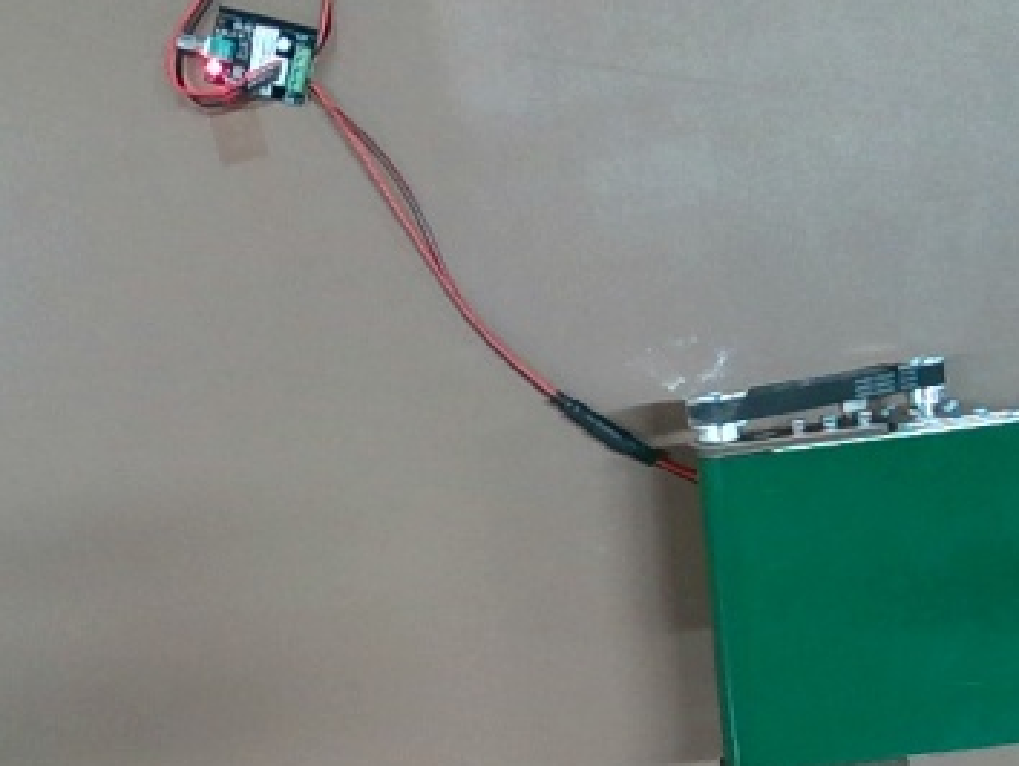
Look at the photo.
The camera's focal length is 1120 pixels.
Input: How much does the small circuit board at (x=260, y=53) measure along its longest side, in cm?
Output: 5.1 cm
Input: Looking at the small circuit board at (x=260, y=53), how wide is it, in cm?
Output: 3.5 cm
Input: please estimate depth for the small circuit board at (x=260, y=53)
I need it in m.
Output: 0.524 m
